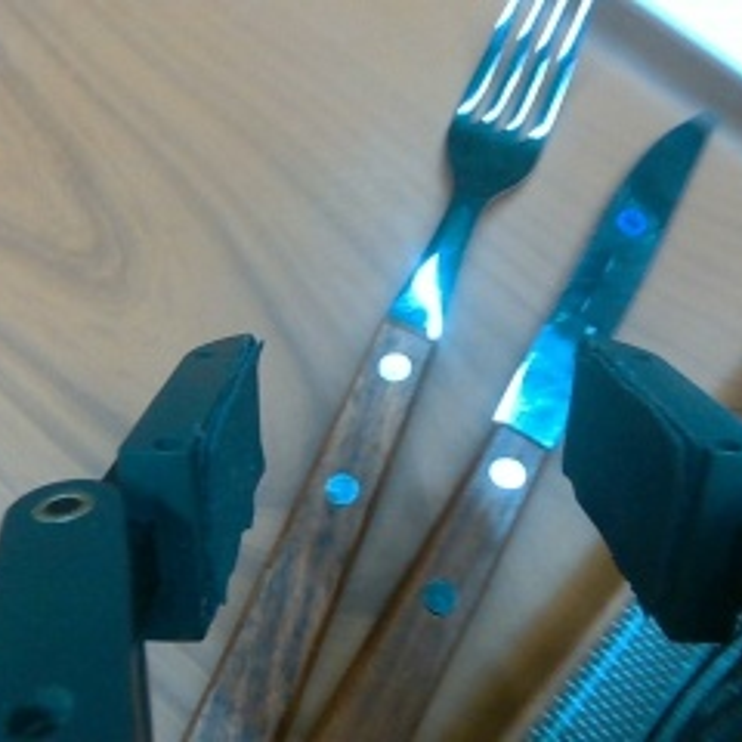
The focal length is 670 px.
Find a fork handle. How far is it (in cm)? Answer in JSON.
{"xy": [245, 706], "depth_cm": 11.2}
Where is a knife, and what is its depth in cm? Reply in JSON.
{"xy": [378, 703], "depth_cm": 11.3}
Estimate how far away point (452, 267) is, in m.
0.152
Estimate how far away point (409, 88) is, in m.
0.175
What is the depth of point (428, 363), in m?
0.142
